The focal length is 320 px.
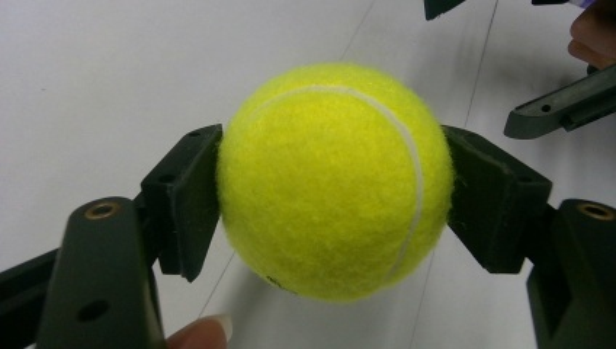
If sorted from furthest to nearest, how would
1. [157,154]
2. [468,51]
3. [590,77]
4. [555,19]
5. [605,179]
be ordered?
1. [555,19]
2. [468,51]
3. [605,179]
4. [157,154]
5. [590,77]

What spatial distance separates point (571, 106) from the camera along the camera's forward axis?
0.123 m

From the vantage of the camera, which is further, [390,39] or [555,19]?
[555,19]

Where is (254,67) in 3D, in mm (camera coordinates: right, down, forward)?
(-34, -68, 201)

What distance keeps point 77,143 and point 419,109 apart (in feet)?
0.541

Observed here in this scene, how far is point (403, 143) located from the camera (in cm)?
7.7

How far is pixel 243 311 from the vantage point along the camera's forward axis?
5.50 inches

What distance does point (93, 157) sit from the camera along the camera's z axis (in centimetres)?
15.7

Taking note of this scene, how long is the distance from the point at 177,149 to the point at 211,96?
10.5 centimetres

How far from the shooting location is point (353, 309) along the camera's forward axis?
0.486 feet

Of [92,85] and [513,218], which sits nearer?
[513,218]

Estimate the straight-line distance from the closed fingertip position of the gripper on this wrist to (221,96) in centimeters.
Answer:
10.5

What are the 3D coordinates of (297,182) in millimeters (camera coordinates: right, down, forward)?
(-3, 2, 76)

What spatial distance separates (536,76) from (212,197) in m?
0.269

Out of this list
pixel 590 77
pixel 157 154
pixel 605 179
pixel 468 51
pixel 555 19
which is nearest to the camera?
pixel 590 77

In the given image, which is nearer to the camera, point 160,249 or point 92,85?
point 160,249

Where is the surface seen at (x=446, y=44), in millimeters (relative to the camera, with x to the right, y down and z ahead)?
(108, -101, 243)

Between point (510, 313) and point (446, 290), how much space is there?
0.035 metres

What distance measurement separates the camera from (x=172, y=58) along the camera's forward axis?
0.192 meters

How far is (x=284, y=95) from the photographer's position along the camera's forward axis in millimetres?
81

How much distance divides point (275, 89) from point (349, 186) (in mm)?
33

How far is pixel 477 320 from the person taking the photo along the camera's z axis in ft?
0.510

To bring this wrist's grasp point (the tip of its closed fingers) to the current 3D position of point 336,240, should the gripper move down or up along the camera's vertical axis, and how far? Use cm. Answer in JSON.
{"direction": "down", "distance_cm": 2.1}

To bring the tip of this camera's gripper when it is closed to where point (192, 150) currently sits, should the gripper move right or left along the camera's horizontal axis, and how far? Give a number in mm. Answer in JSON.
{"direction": "left", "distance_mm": 37}

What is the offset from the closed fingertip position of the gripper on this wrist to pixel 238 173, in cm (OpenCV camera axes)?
(-2.3, 0.4, -2.4)

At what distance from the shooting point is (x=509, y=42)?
257 millimetres

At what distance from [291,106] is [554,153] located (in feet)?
0.706
